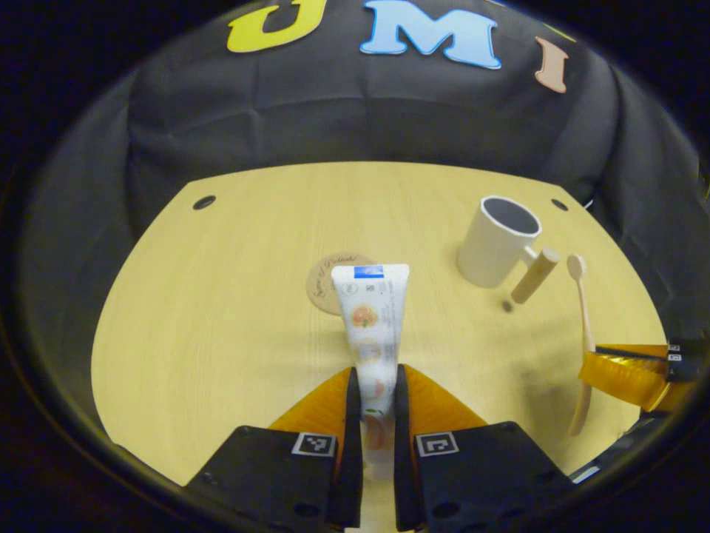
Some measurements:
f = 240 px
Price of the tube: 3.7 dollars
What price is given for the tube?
3.7 dollars
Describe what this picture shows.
A gripper with orange and black fingers holds a white tube above a light wooden table, with other items around it and colourful letters on a dark cloth behind.
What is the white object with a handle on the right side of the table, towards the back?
It is a white mug.
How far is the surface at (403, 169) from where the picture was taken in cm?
Approximately 52.5 cm.
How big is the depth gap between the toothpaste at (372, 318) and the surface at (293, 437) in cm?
Approximately 4.8 cm.
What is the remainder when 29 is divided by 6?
The remainder is 5.
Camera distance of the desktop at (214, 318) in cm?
Approximately 24.9 cm.
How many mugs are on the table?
There is one mug.
